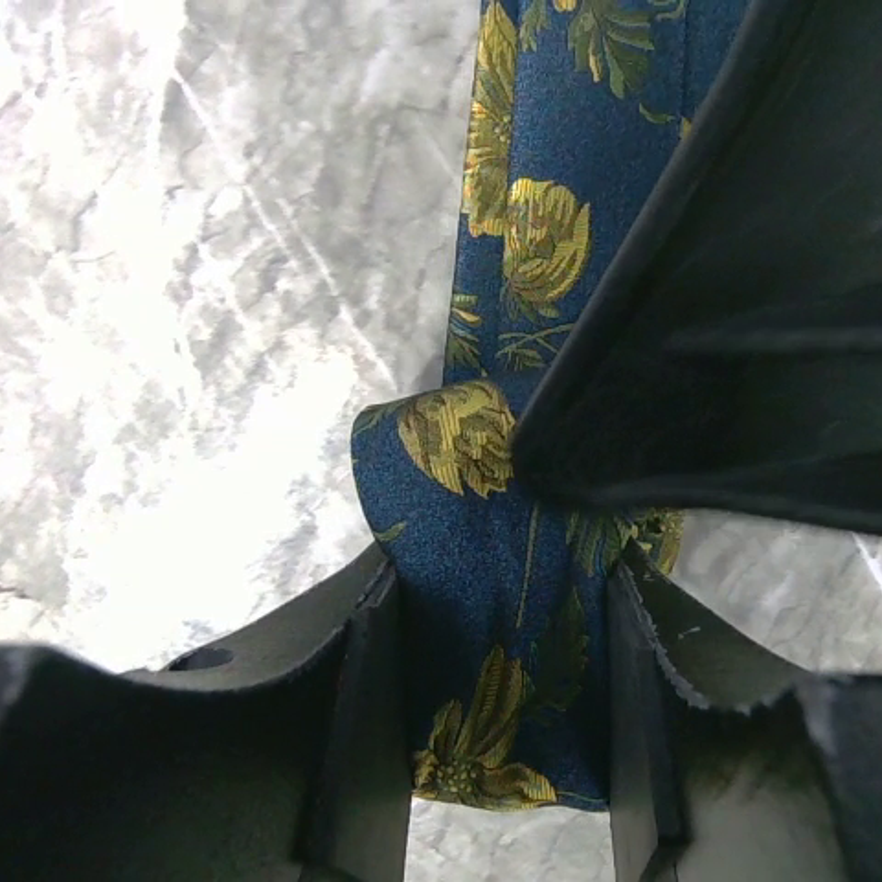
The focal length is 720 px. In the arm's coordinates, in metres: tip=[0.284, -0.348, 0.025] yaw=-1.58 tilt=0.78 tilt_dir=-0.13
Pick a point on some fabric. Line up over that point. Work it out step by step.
Fabric: pixel (590, 87)
Spot straight below the gripper: (520, 531)
Error right in the picture ≈ 0.013 m
Error up in the picture ≈ 0.088 m
Picture right, in the arm's axes = (cos(yaw), sin(yaw)) = (cos(-1.58), sin(-1.58)) = (-0.009, -1.000)
Picture up, in the arm's axes = (-sin(yaw), cos(yaw)) = (1.000, -0.009)
Move = error right × picture right + error up × picture up = 0.013 × (-0.009, -1.000) + 0.088 × (1.000, -0.009) = (0.088, -0.014) m
Target = tip + move = (0.284, -0.348) + (0.088, -0.014) = (0.372, -0.362) m
Length of the move = √(0.088² + (-0.014)²) = 0.089 m
Already lined up (within 0.02 m)? 0.089 ≥ 0.02, so no
